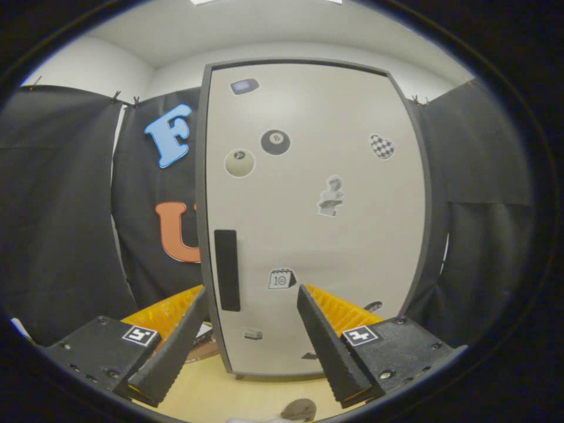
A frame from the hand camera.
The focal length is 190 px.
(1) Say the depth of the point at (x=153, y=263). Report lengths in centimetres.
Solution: about 67.8 centimetres
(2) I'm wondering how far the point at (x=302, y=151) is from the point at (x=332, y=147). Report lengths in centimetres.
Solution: about 4.8 centimetres
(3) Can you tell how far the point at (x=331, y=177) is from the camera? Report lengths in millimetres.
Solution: about 265 millimetres
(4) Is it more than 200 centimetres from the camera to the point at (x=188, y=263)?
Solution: no
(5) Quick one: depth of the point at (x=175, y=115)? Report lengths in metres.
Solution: about 0.742 metres
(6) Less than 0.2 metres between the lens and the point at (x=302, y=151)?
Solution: no
